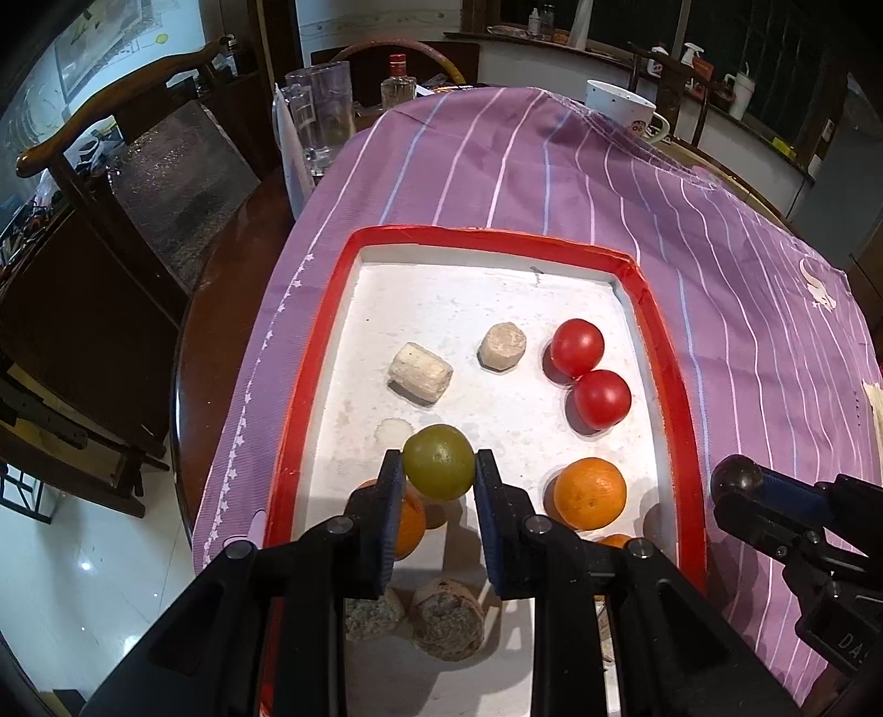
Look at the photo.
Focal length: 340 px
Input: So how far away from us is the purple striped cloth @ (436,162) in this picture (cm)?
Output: about 25.2 cm
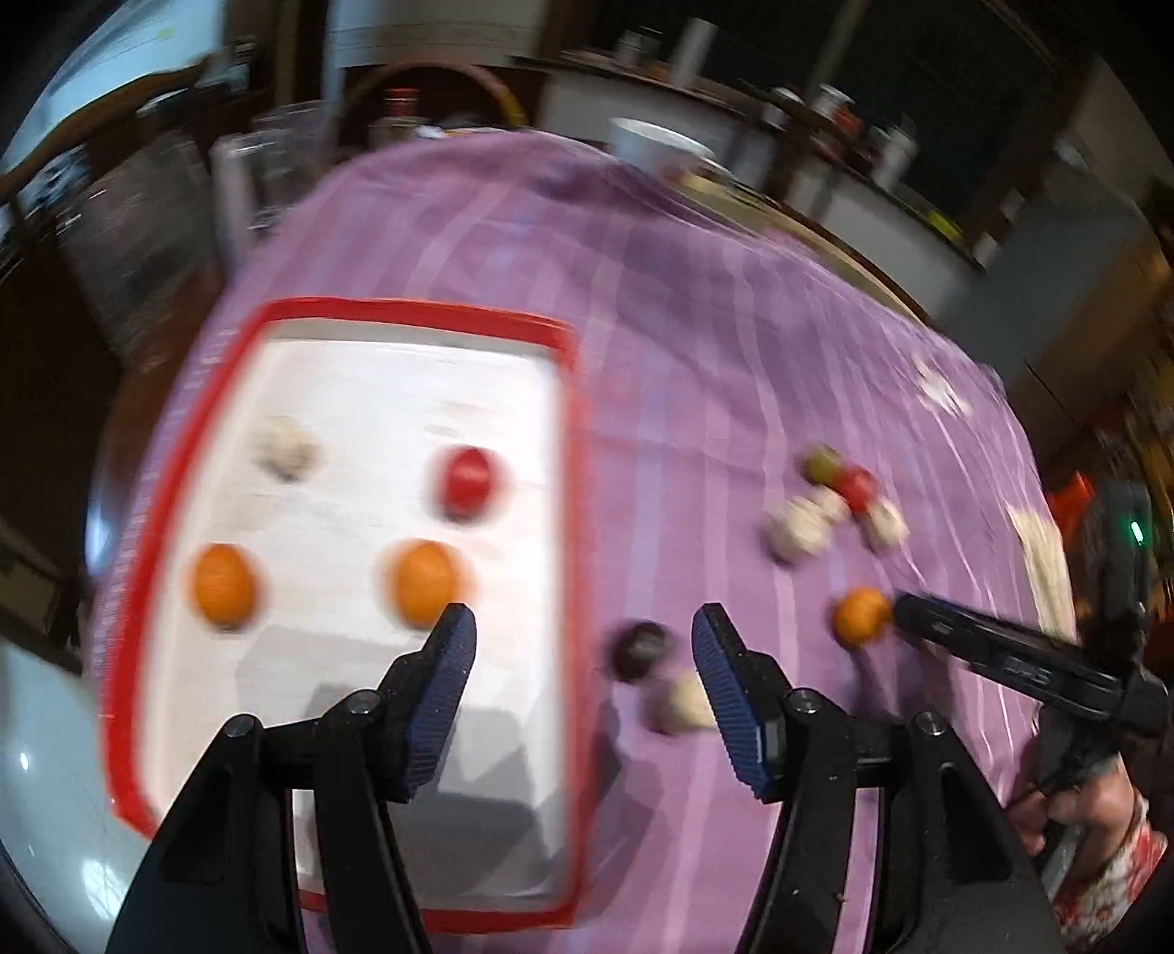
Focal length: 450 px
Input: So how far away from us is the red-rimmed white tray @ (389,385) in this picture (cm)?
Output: about 23.4 cm
